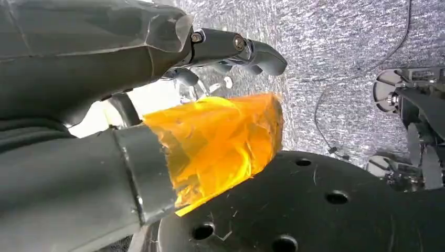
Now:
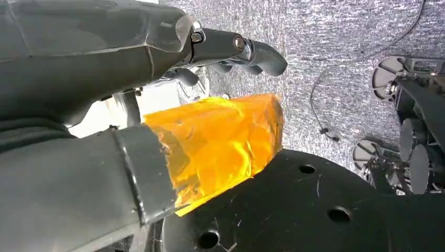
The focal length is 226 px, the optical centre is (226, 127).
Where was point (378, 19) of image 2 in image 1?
[369, 37]
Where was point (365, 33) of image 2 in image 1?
[359, 51]
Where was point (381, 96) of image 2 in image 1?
[384, 109]
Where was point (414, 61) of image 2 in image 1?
[411, 71]
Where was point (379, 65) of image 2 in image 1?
[377, 79]
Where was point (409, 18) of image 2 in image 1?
[398, 33]
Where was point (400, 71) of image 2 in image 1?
[399, 83]
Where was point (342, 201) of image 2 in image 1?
[338, 185]
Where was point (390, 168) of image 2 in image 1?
[408, 183]
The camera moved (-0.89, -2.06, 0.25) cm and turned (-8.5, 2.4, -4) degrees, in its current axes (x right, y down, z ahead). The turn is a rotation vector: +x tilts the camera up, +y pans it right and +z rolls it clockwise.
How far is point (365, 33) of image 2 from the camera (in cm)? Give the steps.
Same point in image 1: (359, 51)
Lens distortion: small
Corrected for the turn = (359, 51) rotated by (8.5, -2.4, 4) degrees = (360, 24)
Parallax in y = 24 - 33 = -9 px, too small to triangulate
Depth by eye ≈ 48.3 cm
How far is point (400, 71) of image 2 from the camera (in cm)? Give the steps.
Same point in image 1: (399, 83)
Lens distortion: small
Corrected for the turn = (399, 83) rotated by (8.5, -2.4, 4) degrees = (394, 61)
Parallax in y = 61 - 71 = -10 px
Pixels from centre = 61 - 127 = -66 px
Depth = (focal length · move down - pixels from centre · move ahead) / parallax = (226 · (-2.06) - (-66) · 0.25) / (-10) = (-465.56 - (-16.5)) / (-10) = -449.06 / (-10) = 44.9 cm
